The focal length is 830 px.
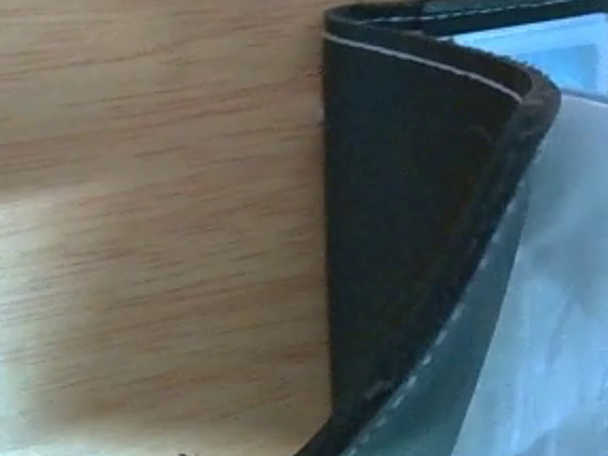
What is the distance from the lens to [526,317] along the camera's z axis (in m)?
0.123

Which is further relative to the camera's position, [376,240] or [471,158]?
[376,240]

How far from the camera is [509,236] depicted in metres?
0.112

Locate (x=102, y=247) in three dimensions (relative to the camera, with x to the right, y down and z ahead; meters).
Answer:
(-0.031, 0.003, 0.136)

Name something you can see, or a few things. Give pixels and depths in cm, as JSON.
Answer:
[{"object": "card holder", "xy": [424, 196], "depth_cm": 12.8}]

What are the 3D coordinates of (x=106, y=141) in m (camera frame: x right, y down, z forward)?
(-0.029, -0.013, 0.130)

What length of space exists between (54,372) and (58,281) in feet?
0.052

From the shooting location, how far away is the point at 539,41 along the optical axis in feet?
0.503

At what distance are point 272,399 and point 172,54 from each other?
6.9 centimetres

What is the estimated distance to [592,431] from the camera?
11.7 centimetres

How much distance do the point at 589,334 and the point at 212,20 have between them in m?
0.074

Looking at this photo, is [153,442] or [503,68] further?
[153,442]

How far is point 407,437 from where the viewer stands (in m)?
0.113

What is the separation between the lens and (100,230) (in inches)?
5.31

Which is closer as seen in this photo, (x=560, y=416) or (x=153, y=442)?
(x=560, y=416)

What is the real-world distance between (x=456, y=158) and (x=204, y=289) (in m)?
0.051

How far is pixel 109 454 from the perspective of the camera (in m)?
0.150

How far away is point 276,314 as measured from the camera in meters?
0.155
